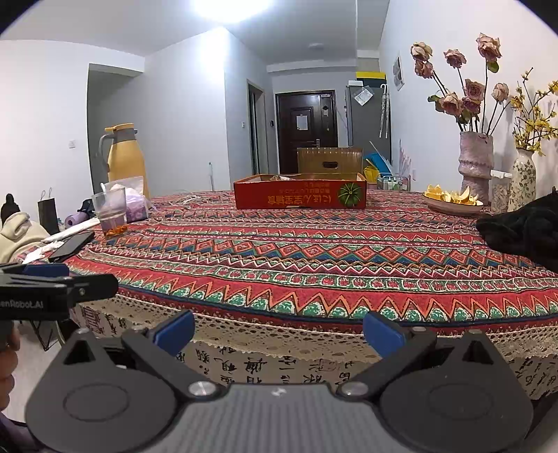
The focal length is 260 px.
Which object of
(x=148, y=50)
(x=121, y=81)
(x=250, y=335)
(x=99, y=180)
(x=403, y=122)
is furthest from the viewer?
(x=99, y=180)

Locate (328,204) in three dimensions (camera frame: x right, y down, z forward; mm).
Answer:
(111, -109, 593)

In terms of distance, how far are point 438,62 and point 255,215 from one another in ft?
4.56

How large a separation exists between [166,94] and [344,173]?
287.1 centimetres

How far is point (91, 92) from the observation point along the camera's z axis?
2.97 metres

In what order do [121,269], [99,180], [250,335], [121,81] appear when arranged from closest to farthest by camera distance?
[250,335], [121,269], [121,81], [99,180]

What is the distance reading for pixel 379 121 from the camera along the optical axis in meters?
2.77

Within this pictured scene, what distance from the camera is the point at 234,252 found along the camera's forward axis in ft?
1.22

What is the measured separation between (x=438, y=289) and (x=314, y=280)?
13.8cm

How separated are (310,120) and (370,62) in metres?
1.79

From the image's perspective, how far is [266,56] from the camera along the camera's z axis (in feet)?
11.72

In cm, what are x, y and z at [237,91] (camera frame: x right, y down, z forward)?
(-58.4, -216.1, 298.1)

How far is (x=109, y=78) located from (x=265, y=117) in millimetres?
2906

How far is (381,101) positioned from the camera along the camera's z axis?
2656mm

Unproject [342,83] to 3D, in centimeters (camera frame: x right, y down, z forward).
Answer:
(117.4, -317.3, 405.1)

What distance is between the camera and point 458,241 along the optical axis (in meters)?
0.36

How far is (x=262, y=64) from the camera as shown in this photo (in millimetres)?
3774

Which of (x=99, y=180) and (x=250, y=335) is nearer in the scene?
(x=250, y=335)

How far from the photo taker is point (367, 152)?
2978 millimetres

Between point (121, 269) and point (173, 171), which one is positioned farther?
point (173, 171)

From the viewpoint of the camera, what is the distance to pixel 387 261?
1.027 feet

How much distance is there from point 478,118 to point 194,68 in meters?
3.30

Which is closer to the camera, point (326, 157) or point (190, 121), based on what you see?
point (326, 157)
